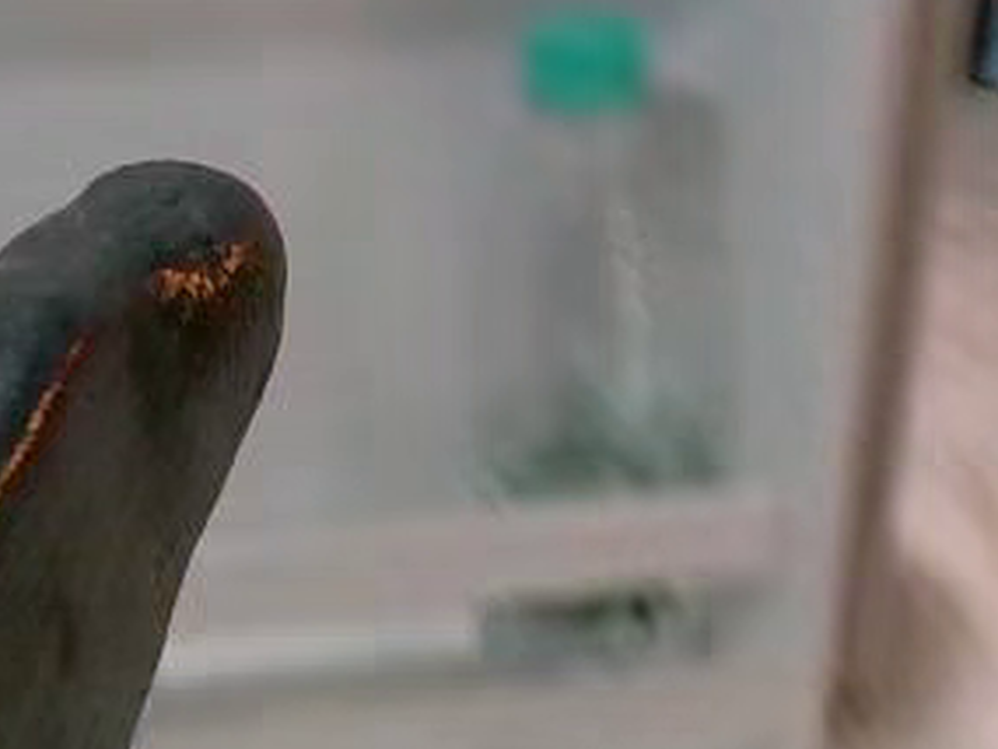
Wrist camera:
In the real world, how wide is the green cap at (x=579, y=61)? Spell it out.
Three centimetres

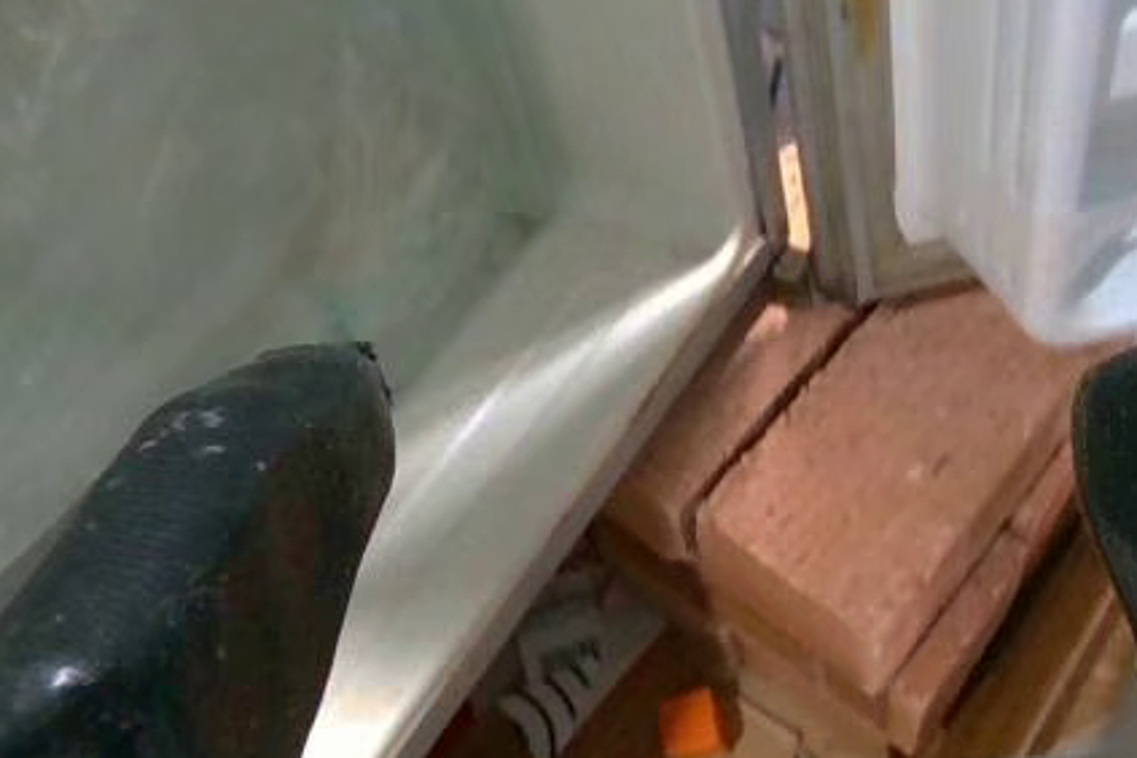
In the real world, how wide is the small orange scrap at (x=692, y=719)? Spell it out.
Four centimetres

